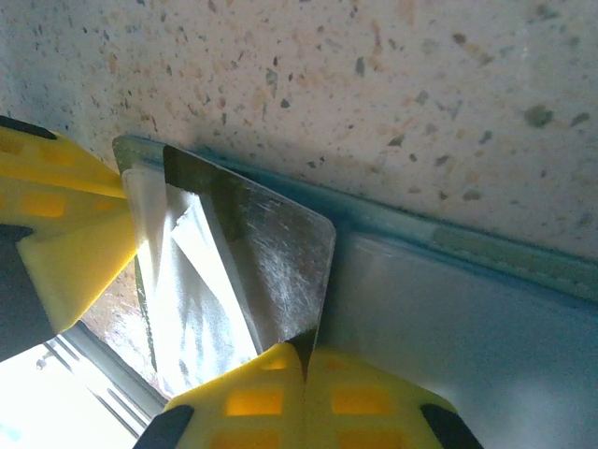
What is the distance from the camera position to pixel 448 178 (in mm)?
67

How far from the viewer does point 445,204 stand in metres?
0.070

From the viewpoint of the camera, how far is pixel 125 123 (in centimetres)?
11.5

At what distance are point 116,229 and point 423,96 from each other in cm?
9.1

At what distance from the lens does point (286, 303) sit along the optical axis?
0.090 m

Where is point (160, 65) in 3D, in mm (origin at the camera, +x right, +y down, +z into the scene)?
(-37, -43, 96)

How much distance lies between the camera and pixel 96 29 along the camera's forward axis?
0.104 metres

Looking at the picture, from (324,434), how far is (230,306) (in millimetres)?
54

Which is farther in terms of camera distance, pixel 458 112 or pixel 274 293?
pixel 274 293

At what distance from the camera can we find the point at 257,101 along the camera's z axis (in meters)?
0.084

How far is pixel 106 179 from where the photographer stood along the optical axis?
0.384ft

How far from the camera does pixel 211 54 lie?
0.280 feet

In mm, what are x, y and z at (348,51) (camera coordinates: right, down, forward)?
(9, -33, 68)

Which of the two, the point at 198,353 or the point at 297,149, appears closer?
the point at 297,149

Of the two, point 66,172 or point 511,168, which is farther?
point 66,172

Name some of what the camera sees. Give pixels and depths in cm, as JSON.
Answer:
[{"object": "black card", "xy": [271, 234], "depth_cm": 8.5}]

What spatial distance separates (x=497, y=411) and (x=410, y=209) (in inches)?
1.85

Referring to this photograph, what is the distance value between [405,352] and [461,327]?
1.5 cm
